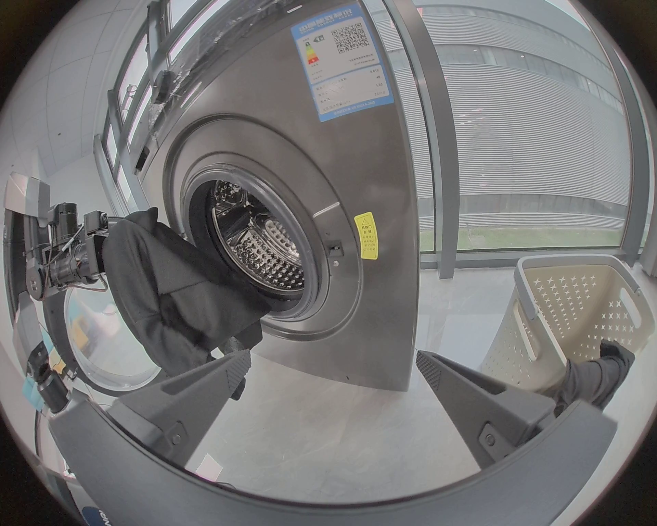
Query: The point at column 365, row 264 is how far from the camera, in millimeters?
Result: 209
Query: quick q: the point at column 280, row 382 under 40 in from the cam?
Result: Yes
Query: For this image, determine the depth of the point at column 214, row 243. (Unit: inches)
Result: 15.6
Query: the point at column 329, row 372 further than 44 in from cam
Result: No
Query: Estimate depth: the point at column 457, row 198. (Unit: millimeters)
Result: 534
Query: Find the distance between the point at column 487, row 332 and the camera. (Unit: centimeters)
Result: 45.0
